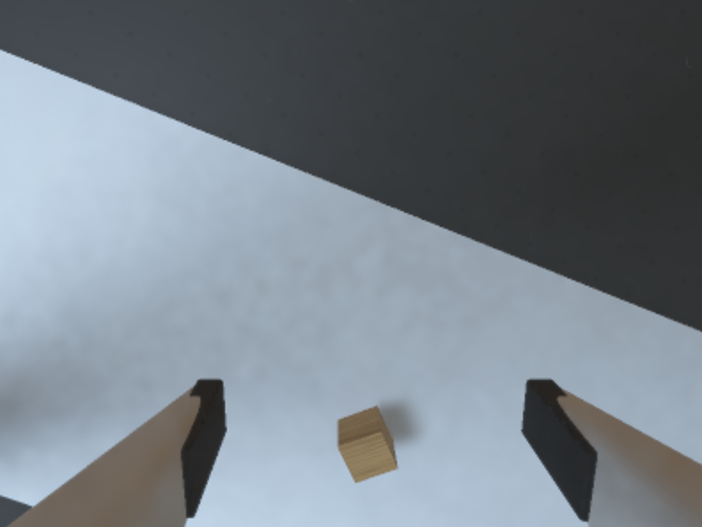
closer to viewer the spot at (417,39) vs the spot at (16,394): the spot at (417,39)
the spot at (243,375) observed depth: 12.2 inches
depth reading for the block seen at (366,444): 11.6 inches
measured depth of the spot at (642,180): 11.2 inches
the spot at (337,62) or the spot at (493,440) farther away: the spot at (493,440)
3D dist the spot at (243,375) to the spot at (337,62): 7.8 inches
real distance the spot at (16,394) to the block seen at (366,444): 9.3 inches
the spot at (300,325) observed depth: 11.9 inches
